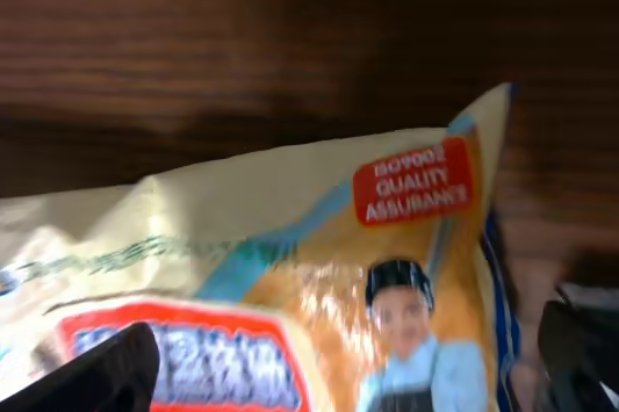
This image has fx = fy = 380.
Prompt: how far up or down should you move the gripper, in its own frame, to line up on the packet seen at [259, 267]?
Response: Up by 1.6cm

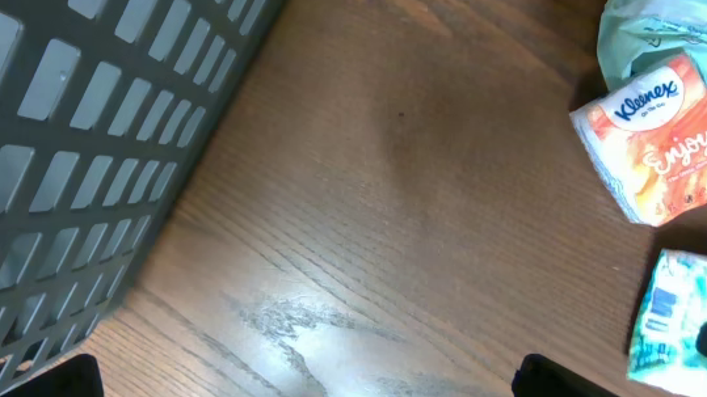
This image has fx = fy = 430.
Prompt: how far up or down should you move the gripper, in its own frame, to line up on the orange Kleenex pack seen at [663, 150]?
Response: Up by 1.6cm

